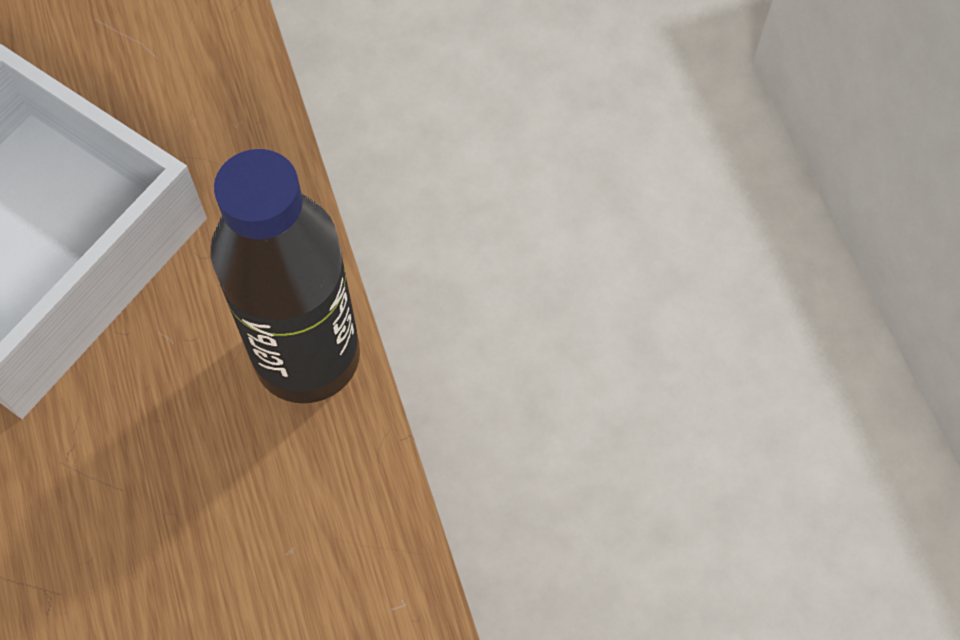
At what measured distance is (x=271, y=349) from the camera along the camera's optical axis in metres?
0.525

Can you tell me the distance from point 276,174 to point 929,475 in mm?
1211

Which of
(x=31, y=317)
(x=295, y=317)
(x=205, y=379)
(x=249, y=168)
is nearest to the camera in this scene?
(x=249, y=168)

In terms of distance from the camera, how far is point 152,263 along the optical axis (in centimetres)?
59.8

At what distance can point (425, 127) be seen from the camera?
5.521ft

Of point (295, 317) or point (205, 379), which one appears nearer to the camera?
point (295, 317)

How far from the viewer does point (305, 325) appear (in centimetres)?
50.7

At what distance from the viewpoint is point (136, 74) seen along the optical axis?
655mm

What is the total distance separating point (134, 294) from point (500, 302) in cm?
99.3

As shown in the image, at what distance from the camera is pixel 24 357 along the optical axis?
0.548 metres

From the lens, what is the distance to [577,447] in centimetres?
149.5

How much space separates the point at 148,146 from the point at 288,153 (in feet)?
0.257

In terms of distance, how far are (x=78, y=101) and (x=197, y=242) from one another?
84 mm

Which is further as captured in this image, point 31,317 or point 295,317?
point 31,317

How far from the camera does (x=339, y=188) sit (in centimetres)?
164.3

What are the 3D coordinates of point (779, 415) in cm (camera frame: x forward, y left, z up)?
(151.3, -35.6, -11.4)

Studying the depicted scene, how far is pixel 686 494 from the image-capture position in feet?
4.826

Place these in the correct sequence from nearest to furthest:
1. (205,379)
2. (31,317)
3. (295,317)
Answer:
(295,317) < (31,317) < (205,379)

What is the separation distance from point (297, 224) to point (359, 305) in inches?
5.35

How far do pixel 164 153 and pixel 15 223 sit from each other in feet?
0.305

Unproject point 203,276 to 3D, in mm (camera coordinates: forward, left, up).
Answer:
(605, 132, 21)

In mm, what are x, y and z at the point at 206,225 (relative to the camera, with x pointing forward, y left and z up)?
(617, 133, 46)

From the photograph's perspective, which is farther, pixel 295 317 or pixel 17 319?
pixel 17 319
